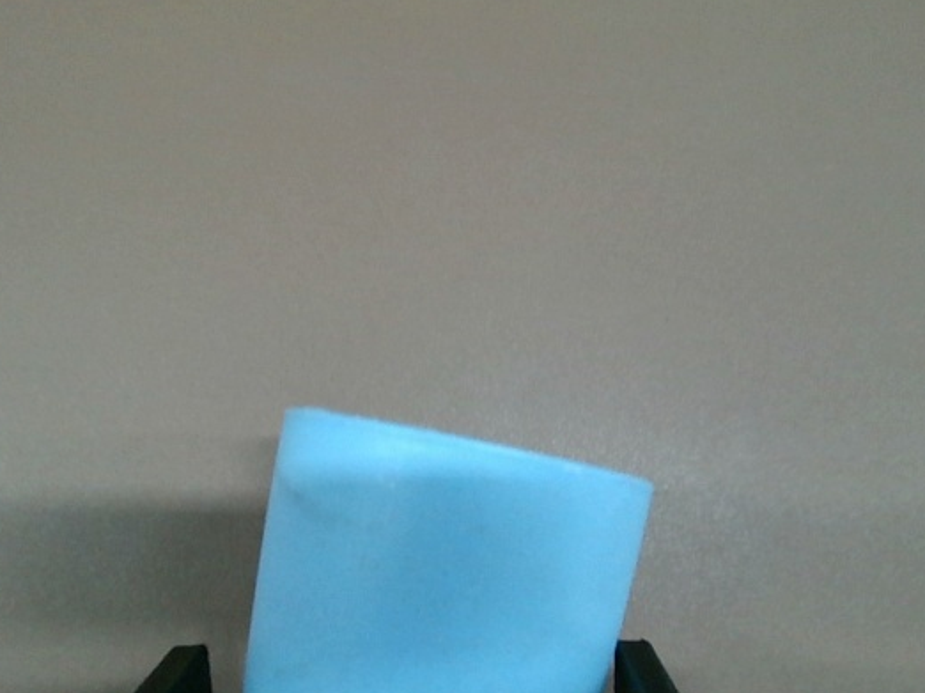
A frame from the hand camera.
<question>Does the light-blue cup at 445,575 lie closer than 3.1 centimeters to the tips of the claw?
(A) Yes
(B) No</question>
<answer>B</answer>
